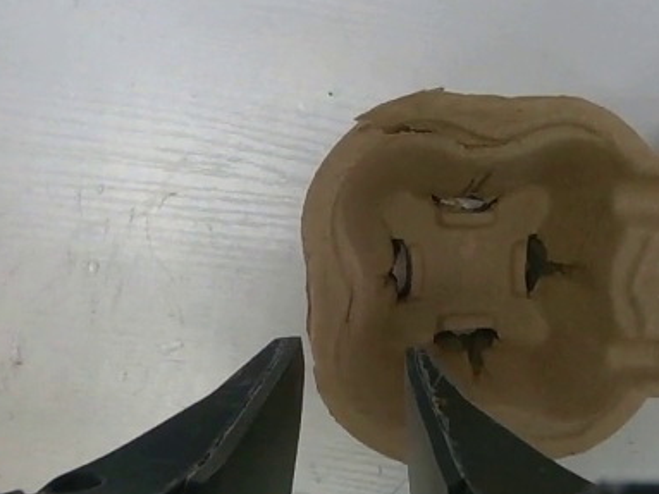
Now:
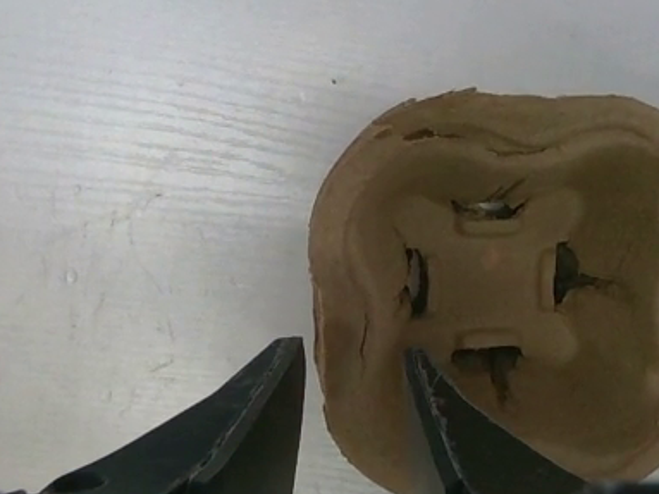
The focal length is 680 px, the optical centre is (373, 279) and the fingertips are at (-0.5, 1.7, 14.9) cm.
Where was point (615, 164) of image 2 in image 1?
[572, 159]
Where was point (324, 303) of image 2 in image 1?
[314, 275]
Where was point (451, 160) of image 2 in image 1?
[426, 153]
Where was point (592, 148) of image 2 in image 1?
[548, 142]
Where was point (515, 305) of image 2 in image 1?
[491, 291]
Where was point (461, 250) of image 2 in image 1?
[442, 240]
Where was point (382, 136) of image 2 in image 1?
[364, 130]
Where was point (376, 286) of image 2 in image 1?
[360, 261]
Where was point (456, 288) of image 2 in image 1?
[438, 275]
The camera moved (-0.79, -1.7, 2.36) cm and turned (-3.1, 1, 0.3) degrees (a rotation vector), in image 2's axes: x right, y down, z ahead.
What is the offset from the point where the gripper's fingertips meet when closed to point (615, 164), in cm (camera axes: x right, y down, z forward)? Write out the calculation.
Match in image 1: (572, 159)
Lens distortion: small
With the camera's turn undone = (572, 159) rotated by (3.1, -1, -0.3) degrees = (561, 120)
Shift in x = 561 - 615 = -54 px
Pixels from centre = 561 - 373 = 188 px
Depth = (focal length * move right - pixels from centre * move ahead) / shift = (680 * (-0.79) - 188 * 2.36) / (-54) = (-537.2 - 443.68) / (-54) = -980.88 / (-54) = 18.2 cm
Right of the camera = (x - centre x) * depth / focal length = (615 - 373) * 18.2 / 680 = 6.5 cm
Down from the camera = (y - centre y) * depth / focal length = (164 - 279) * 18.2 / 680 = -3.1 cm
Offset = (right, down, depth) - fingertips = (6.5, -3.1, 18.2) - (-0.5, 1.7, 14.9) = (7.0, -4.8, 3.3) cm
Between the fingers? no
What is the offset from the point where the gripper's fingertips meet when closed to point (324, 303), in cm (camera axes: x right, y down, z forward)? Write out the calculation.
Match in image 1: (314, 275)
Lens distortion: small
With the camera's turn undone = (314, 275) rotated by (3.1, -1, -0.3) degrees = (302, 238)
Shift in y = 238 - 303 = -65 px
Pixels from centre = 238 - 279 = -41 px
Depth = (focal length * move down - pixels from centre * move ahead) / shift = (680 * (-1.7) - (-41) * 2.36) / (-65) = (-1156 - (-96.76)) / (-65) = -1059.24 / (-65) = 16.3 cm
Right of the camera = (x - centre x) * depth / focal length = (324 - 373) * 16.3 / 680 = -1.2 cm
Down from the camera = (y - centre y) * depth / focal length = (303 - 279) * 16.3 / 680 = 0.6 cm
Offset = (right, down, depth) - fingertips = (-1.2, 0.6, 16.3) - (-0.5, 1.7, 14.9) = (-0.7, -1.1, 1.4) cm
Between the fingers? no
